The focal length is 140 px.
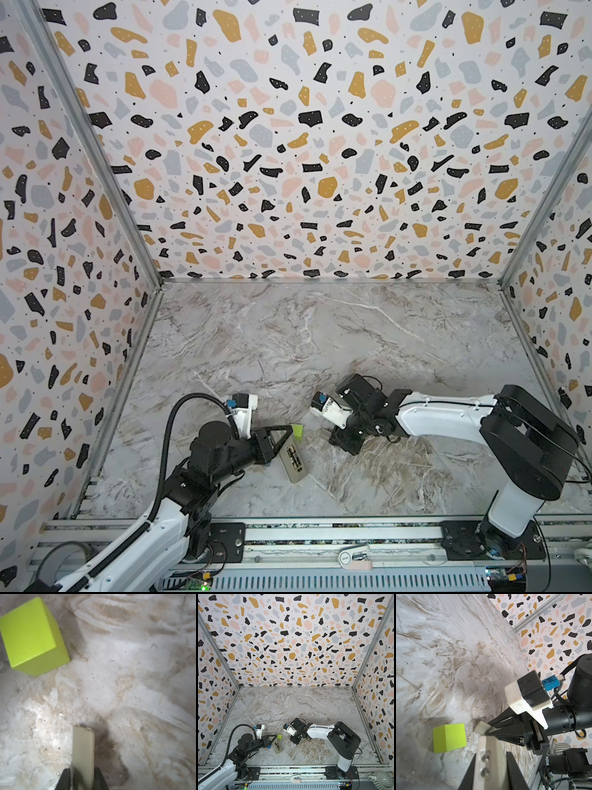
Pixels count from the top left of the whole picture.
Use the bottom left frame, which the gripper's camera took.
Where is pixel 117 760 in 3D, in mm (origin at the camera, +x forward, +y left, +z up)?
(97, -13, -44)

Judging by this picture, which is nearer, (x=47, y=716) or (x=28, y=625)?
(x=28, y=625)

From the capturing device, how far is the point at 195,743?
9.5 cm

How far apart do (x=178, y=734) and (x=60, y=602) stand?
12.2cm

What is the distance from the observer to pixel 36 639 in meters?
0.07

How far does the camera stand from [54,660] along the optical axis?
8.9 centimetres

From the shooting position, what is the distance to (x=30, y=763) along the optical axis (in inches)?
3.92

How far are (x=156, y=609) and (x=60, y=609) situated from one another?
6.9 cm

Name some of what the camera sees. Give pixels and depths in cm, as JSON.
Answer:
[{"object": "green cube", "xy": [32, 636], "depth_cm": 7.5}]

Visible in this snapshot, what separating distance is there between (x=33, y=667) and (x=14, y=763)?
7.3cm

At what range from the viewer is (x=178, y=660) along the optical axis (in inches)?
3.91

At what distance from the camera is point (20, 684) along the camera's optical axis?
0.10 metres

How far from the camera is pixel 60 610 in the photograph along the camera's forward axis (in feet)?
0.35

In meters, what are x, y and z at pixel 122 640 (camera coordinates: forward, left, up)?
(0.102, -0.016, 0.034)

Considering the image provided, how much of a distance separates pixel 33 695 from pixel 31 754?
0.140ft

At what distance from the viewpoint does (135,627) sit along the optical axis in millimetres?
102
